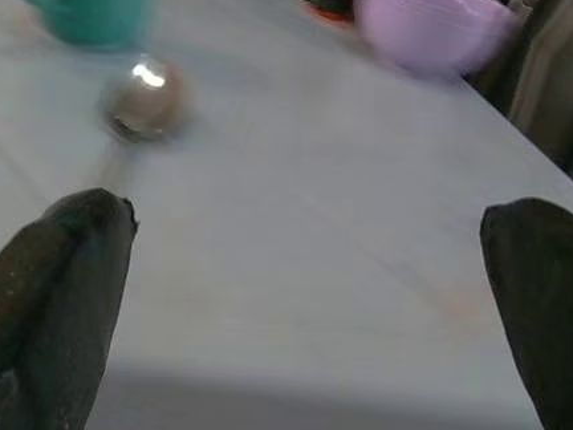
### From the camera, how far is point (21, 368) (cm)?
Roughly 5.7 cm

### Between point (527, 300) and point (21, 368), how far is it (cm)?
Roughly 7.2 cm

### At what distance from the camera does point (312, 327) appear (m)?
Roughly 0.186 m

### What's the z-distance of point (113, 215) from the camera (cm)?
Roughly 8.8 cm

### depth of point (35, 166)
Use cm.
Roughly 22.0 cm

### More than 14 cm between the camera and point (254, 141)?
Yep

